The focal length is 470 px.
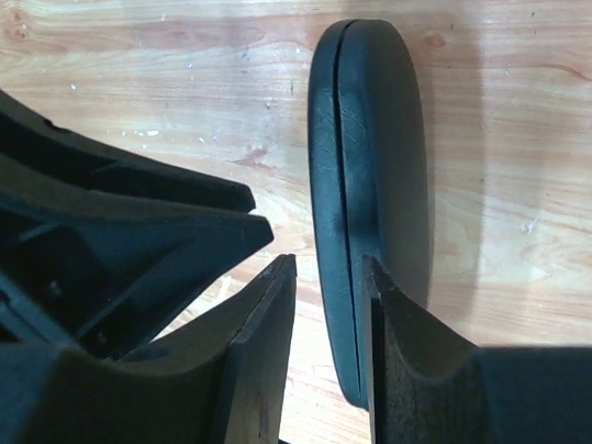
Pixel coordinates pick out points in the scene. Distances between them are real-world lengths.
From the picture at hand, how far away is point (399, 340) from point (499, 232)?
5.29 inches

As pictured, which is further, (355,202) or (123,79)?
(123,79)

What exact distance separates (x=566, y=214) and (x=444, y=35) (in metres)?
0.085

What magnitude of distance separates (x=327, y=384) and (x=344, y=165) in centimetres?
18.0

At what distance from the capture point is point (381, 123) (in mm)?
150

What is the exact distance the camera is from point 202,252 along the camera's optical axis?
7.21 inches

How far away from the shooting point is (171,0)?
0.797 feet

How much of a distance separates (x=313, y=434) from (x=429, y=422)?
11.49 inches

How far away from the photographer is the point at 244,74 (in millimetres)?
236

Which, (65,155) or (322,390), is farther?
(322,390)

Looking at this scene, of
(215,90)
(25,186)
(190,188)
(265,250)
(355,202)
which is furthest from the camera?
(265,250)

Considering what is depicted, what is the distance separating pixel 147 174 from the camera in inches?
7.16

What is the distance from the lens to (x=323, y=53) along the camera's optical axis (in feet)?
0.495

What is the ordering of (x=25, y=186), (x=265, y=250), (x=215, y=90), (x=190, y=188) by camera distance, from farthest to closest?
(x=265, y=250) → (x=215, y=90) → (x=190, y=188) → (x=25, y=186)

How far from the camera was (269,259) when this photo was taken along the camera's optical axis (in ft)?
0.906

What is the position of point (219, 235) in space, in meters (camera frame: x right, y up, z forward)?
(-0.028, -0.005, 0.182)

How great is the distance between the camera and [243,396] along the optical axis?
0.078 m

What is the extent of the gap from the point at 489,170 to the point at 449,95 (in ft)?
0.115

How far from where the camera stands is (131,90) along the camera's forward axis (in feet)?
0.934

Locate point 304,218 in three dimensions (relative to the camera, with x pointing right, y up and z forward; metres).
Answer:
(0.005, 0.002, 0.249)

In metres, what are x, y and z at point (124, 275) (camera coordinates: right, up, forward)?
(-0.057, -0.018, 0.167)

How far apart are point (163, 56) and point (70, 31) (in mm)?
76

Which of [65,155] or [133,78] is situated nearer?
[65,155]
